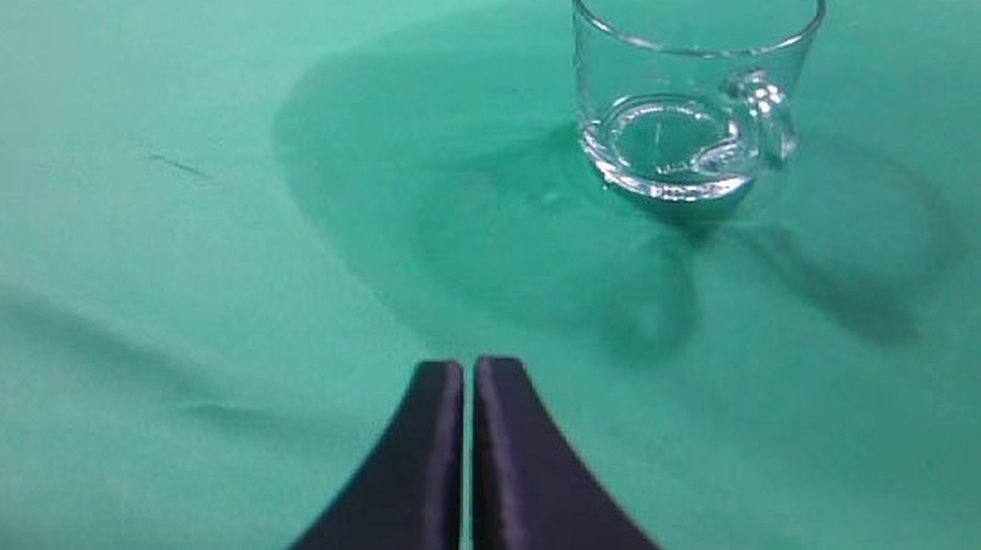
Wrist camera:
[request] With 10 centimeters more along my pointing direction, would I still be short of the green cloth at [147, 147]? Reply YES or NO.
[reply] YES
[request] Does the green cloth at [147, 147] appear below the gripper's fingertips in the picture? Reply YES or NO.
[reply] NO
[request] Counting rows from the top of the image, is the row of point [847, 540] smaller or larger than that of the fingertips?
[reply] larger
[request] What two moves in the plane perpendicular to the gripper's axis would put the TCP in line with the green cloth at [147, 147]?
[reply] left 13.6 centimeters and down 4.4 centimeters
